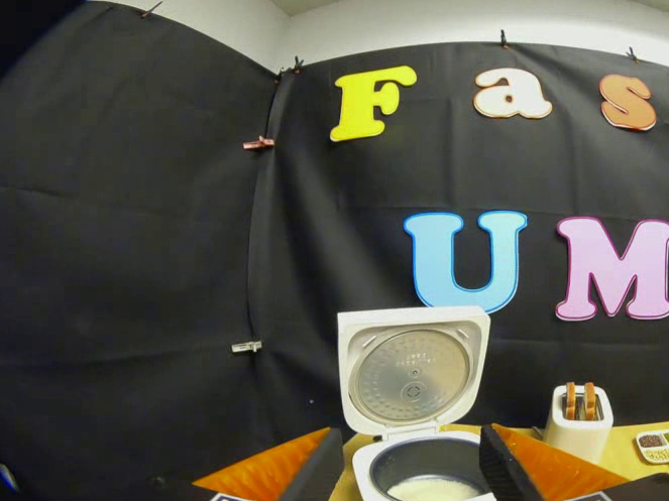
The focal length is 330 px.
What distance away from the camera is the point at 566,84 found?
68.9 cm

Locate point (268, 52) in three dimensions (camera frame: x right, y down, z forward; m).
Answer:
(-0.356, -1.014, 1.193)

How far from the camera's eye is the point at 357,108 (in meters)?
1.00

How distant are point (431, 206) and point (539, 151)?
1.188 feet

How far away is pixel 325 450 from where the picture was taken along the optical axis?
113 millimetres

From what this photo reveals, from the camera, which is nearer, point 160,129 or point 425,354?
point 425,354

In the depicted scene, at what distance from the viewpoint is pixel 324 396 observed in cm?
91.3

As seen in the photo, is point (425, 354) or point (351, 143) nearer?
point (425, 354)

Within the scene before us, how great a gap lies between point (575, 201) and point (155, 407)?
124.6 centimetres

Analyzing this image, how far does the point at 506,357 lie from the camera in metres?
0.69

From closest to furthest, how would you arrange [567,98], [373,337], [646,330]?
[373,337], [646,330], [567,98]

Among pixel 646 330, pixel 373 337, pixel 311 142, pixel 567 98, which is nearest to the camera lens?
pixel 373 337

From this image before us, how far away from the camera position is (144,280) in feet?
2.34

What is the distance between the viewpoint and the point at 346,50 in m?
1.08

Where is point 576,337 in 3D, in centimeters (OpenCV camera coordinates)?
(58.9, 23.6, 60.3)

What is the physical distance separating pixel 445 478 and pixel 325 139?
3.593ft

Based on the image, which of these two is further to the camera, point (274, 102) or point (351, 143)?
point (274, 102)

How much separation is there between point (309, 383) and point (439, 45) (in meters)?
1.40

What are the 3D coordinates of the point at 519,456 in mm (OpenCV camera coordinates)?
(67, 91, 85)

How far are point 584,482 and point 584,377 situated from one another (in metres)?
0.78

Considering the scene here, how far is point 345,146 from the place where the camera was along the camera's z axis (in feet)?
3.26

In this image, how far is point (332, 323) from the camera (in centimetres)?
92.2
